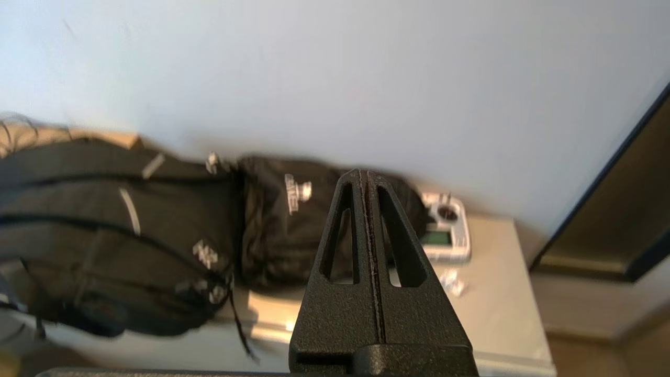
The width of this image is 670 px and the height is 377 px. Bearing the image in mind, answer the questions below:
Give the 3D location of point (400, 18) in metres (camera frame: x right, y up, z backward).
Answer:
(0.102, 0.275, -0.529)

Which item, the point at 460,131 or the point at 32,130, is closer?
the point at 460,131

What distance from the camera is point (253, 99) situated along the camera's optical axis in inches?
26.42

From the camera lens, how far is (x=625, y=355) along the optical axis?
1176mm

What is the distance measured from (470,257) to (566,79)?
381 mm

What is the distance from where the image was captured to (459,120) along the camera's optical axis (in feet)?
2.124

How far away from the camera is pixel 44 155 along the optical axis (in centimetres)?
56.3

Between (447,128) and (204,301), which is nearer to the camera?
(204,301)

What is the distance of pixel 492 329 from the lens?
623 millimetres

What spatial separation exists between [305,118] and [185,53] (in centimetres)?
24.7

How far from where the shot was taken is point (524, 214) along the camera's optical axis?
2.645 feet

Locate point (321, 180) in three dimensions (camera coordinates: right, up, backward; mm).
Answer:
(-28, 27, -706)

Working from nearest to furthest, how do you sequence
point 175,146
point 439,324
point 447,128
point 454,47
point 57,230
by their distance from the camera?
1. point 439,324
2. point 57,230
3. point 454,47
4. point 447,128
5. point 175,146

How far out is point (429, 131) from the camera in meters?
0.675

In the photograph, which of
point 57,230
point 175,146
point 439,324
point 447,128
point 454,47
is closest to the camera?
point 439,324

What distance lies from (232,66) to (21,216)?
397mm

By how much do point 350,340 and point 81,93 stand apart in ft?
2.867

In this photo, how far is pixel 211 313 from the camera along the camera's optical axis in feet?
1.780

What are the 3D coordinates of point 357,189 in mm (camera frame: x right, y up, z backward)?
(8, 2, -113)

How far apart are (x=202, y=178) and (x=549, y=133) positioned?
664 mm

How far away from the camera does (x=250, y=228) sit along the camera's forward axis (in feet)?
2.212

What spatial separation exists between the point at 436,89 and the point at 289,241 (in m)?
0.383

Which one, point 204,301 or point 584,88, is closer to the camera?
point 204,301
